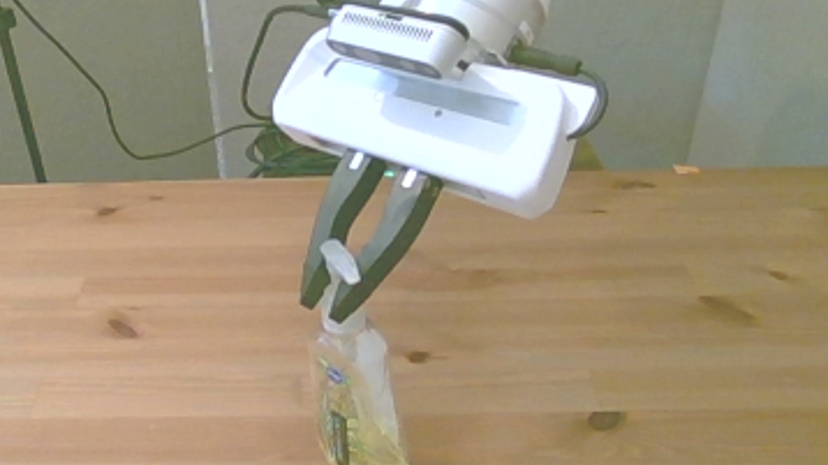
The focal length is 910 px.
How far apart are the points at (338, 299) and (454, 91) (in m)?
0.142
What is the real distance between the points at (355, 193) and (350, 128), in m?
0.042
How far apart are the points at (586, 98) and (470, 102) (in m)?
0.065
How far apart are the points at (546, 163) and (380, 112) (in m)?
0.113
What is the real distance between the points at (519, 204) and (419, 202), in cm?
6.6
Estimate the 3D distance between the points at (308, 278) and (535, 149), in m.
0.153
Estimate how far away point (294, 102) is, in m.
0.598
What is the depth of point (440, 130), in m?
0.534
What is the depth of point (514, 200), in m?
0.500
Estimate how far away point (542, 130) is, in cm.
50.1
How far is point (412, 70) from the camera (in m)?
0.560
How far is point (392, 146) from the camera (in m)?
0.547
